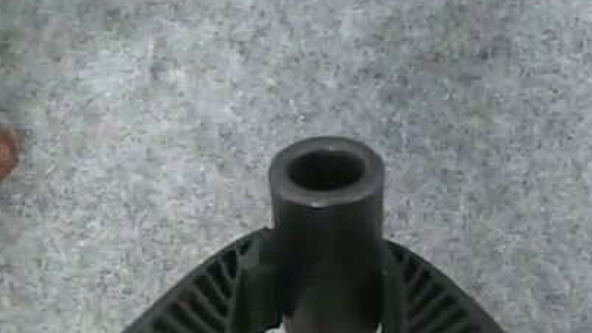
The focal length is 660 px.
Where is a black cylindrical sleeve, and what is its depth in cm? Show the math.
Location: (326, 220)
Edge pixels: (276, 246), (381, 246)
Span in the image = 381 − 276 = 105 px
Actual span ≈ 1.9 cm
Depth = focal length × actual span / span in the image = 660 × 1.9 / 105 = 11.9 cm
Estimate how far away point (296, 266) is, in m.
0.12
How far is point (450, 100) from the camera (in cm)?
21.6
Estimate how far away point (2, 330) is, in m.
0.22
